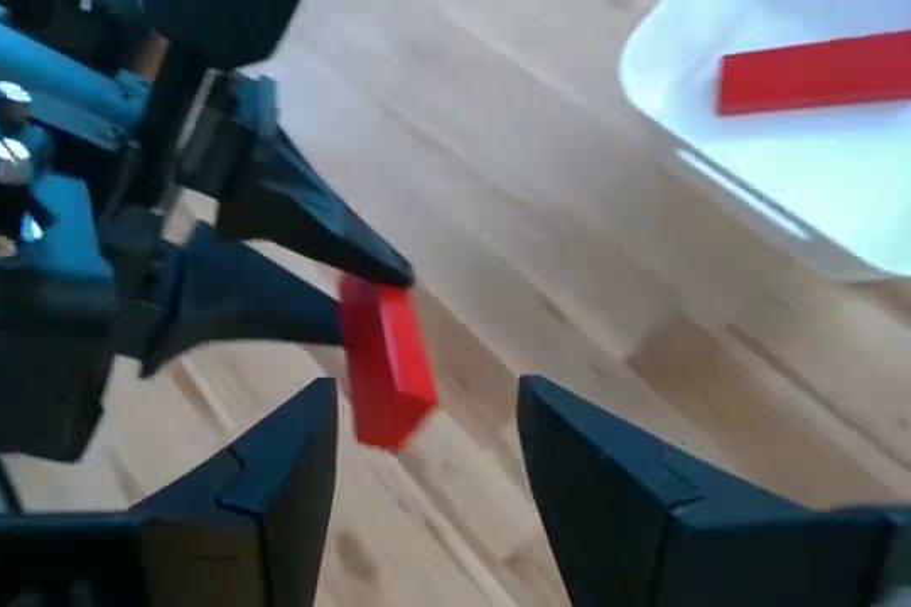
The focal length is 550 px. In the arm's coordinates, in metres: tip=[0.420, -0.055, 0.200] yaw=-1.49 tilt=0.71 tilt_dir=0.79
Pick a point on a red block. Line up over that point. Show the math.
Red block: pixel (849, 69)
Going straight down, the gripper lands at: (594, 395)
Offset right in the image ≈ 0.117 m
Offset up in the image ≈ 0.141 m
Image right, in the arm's axes = (cos(yaw), sin(yaw)) = (cos(-1.49), sin(-1.49)) = (0.081, -0.997)
Image up, in the arm's axes = (-sin(yaw), cos(yaw)) = (0.997, 0.081)
Move = offset right × image right + offset up × image up = 0.117 × (0.081, -0.997) + 0.141 × (0.997, 0.081) = (0.150, -0.105) m
New position = tip + move = (0.420, -0.055) + (0.150, -0.105) = (0.570, -0.160) m
Length of the move = √(0.150² + (-0.105)²) = 0.183 m
Lined up before moving (within 0.02 m)? 0.183 ≥ 0.02, so no
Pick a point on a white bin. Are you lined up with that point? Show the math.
White bin: pixel (803, 169)
Going straight down, the gripper lands at: (594, 395)
Offset right in the image ≈ 0.100 m
Offset up in the image ≈ 0.104 m
Image right, in the arm's axes = (cos(yaw), sin(yaw)) = (cos(-1.49), sin(-1.49)) = (0.081, -0.997)
Image up, in the arm's axes = (-sin(yaw), cos(yaw)) = (0.997, 0.081)
Move = offset right × image right + offset up × image up = 0.100 × (0.081, -0.997) + 0.104 × (0.997, 0.081) = (0.112, -0.091) m
New position = tip + move = (0.420, -0.055) + (0.112, -0.091) = (0.532, -0.146) m
Length of the move = √(0.112² + (-0.091)²) = 0.144 m
Lined up (within 0.02 m)? 0.144 ≥ 0.02, so no
